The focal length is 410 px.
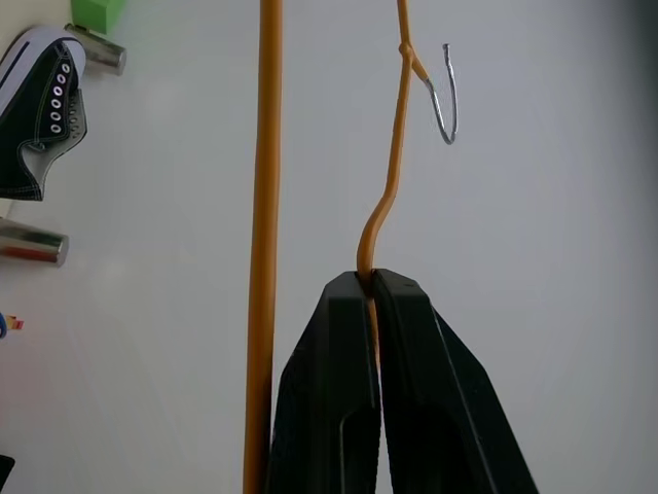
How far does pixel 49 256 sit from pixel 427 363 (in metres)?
0.60

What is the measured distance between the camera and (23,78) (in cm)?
44.9

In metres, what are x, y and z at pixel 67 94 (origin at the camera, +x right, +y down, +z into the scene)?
(-0.327, -0.194, 0.507)

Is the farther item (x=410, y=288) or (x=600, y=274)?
(x=600, y=274)

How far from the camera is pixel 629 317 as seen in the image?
32.26 inches

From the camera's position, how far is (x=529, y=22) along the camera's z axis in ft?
2.84

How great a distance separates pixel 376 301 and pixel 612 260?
938mm

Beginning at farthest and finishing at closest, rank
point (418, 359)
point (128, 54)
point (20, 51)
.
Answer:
point (128, 54), point (20, 51), point (418, 359)

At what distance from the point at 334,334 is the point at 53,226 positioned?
2.038 ft

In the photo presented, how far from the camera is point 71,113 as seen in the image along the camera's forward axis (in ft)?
1.68

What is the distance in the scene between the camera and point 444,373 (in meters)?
0.06

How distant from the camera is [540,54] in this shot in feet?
2.81

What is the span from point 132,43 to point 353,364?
73.7 centimetres

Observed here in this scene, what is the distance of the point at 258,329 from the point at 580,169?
3.105 feet

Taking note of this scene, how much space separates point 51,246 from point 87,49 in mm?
292

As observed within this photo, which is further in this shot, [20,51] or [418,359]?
[20,51]

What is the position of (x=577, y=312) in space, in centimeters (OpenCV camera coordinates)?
(48.9, 12.6, 78.3)

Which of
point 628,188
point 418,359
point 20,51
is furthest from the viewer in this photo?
point 628,188

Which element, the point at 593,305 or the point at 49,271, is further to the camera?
the point at 593,305

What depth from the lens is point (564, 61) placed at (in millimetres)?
875

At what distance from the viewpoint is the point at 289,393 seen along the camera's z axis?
0.215 ft

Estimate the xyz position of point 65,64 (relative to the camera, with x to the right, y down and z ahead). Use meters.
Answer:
(-0.327, -0.231, 0.504)

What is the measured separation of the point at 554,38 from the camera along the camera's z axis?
878 millimetres
